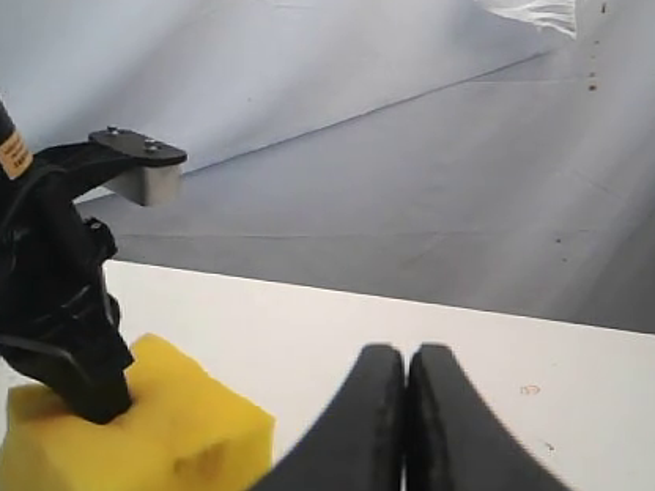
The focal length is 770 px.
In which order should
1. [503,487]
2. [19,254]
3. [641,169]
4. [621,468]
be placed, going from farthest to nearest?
[641,169], [621,468], [19,254], [503,487]

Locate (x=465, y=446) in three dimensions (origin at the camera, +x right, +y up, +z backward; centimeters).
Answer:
(1.5, -2.2, -8.4)

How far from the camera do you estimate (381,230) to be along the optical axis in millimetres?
1033

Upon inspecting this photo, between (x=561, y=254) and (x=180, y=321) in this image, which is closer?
(x=180, y=321)

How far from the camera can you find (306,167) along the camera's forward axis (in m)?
1.021

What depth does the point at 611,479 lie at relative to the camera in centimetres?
46.9

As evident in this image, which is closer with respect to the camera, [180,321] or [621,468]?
[621,468]

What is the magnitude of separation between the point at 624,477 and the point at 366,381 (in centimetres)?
42.9

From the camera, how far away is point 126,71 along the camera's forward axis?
0.998 metres

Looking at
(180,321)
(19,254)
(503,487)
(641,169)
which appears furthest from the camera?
(641,169)

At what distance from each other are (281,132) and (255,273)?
0.200 meters

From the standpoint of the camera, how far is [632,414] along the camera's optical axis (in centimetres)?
53.6

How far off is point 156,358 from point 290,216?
1.995 feet

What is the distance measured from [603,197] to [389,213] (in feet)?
0.905

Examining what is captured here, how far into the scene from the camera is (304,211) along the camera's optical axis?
3.427 feet

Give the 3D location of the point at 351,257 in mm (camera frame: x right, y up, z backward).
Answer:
(33, -16, -1053)

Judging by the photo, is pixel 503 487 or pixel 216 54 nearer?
pixel 503 487

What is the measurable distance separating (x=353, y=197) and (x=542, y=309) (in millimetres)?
292

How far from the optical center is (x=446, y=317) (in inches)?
25.63

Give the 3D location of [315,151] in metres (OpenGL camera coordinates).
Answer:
(-0.015, 0.122, -1.012)

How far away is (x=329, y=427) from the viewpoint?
0.294 feet

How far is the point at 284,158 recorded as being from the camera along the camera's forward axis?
1021mm
